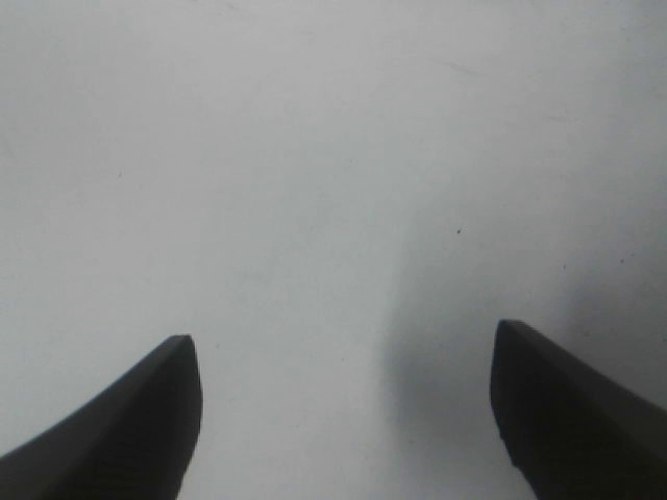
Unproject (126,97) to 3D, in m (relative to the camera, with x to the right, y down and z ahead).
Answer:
(-0.108, -0.069, 0.272)

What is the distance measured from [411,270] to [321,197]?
0.052m

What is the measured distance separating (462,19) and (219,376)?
0.190m

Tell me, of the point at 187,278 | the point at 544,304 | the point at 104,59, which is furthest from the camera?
the point at 104,59

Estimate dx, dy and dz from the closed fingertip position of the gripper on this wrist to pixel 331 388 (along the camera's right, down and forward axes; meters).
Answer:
(-0.001, 0.032, 0.091)

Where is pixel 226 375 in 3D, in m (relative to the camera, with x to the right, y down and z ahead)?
(-0.046, 0.062, 0.224)

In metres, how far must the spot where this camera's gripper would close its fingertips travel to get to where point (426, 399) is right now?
0.094

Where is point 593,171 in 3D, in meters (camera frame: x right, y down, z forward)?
(0.101, -0.023, 0.205)

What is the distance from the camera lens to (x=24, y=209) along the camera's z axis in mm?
273

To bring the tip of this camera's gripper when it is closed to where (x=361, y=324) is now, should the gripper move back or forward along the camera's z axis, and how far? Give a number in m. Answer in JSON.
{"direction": "forward", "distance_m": 0.093}

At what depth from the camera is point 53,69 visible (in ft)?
0.952

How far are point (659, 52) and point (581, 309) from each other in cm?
10.8

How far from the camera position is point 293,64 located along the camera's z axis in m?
0.251

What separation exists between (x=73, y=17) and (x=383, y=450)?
0.279 meters

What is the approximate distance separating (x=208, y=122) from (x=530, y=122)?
14.8cm

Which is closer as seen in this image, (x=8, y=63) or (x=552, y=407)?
(x=552, y=407)

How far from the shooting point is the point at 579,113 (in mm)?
211

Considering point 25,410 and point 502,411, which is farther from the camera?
point 25,410

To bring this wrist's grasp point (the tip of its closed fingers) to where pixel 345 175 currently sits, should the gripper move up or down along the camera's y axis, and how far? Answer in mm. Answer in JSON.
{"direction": "up", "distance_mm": 56}

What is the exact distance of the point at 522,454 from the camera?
0.329 ft

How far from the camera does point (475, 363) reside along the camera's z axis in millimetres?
199

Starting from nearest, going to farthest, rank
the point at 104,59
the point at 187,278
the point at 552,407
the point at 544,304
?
the point at 552,407
the point at 544,304
the point at 187,278
the point at 104,59

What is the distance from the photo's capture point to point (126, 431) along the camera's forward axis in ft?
0.295

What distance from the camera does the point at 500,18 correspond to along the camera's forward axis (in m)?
0.229

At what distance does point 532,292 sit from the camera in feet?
0.656

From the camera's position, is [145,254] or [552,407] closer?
[552,407]

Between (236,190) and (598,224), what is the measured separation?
15.4 cm
